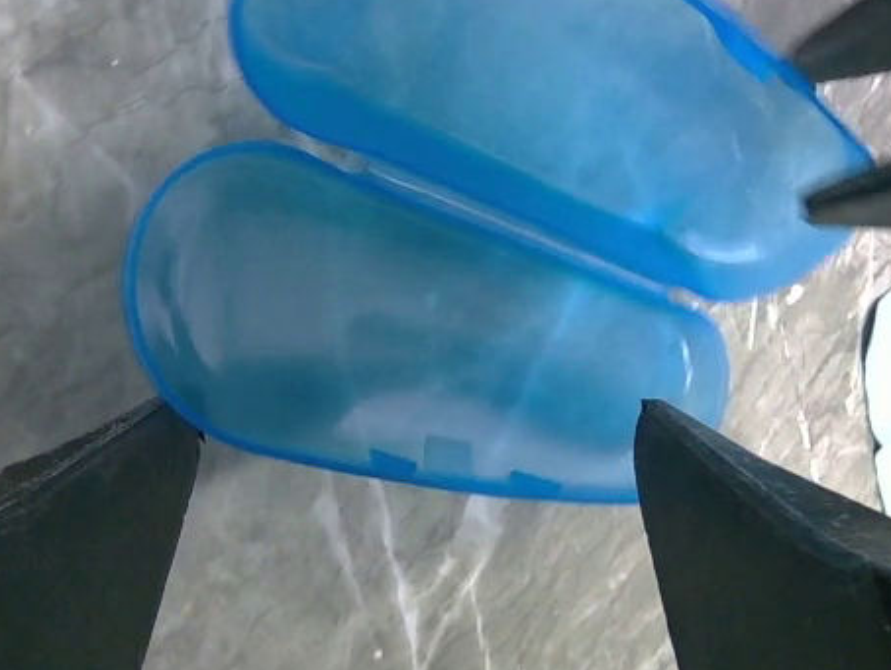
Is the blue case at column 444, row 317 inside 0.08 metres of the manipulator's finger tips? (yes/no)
Yes.
